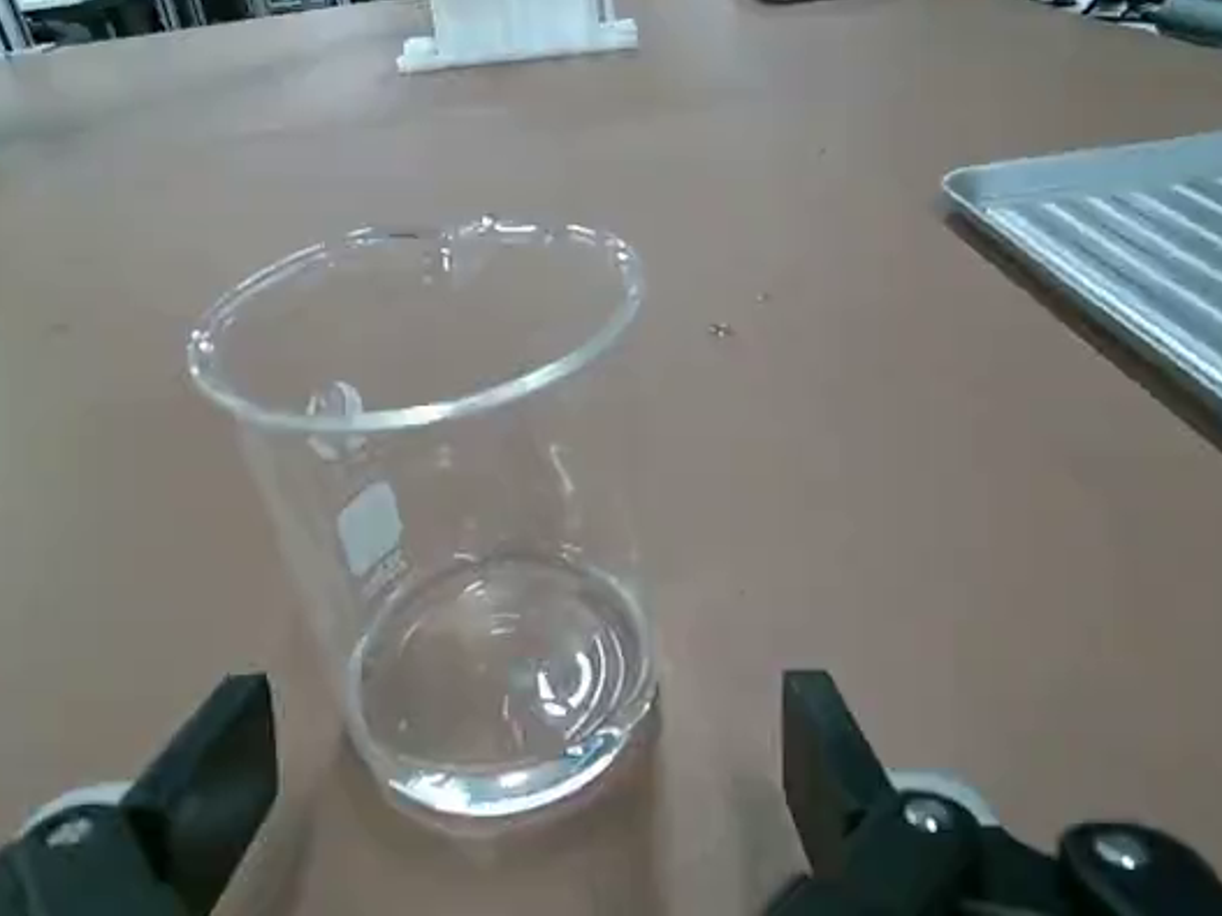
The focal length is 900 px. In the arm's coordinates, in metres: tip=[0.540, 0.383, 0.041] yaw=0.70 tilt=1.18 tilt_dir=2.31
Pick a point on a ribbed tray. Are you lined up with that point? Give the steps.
Ribbed tray: pixel (1188, 242)
Going straight down, the gripper lands at: (562, 814)
Gap right in the picture ≈ 0.243 m
Gap up in the picture ≈ 0.219 m
Picture right, in the arm's axes = (cos(yaw), sin(yaw)) = (cos(0.70), sin(0.70)) = (0.765, 0.644)
Picture up, in the arm's axes = (-sin(yaw), cos(yaw)) = (-0.644, 0.765)
Move = gap right · picture right + gap up · picture up = 0.243 · (0.765, 0.644) + 0.219 · (-0.644, 0.765) = (0.045, 0.324) m
New position = tip + move = (0.540, 0.383) + (0.045, 0.324) = (0.585, 0.707) m
Distance to move = √(0.045² + 0.324²) = 0.327 m
Lined up (within 0.02 m)? 0.327 ≥ 0.02, so no
